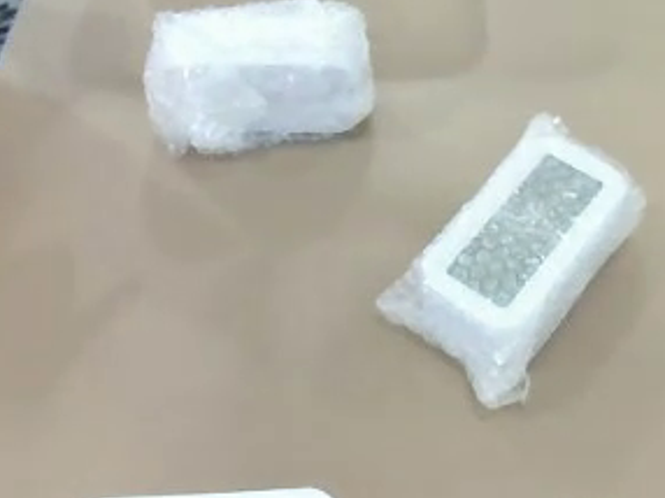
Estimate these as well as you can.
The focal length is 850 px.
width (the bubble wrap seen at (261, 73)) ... 9.9 cm.
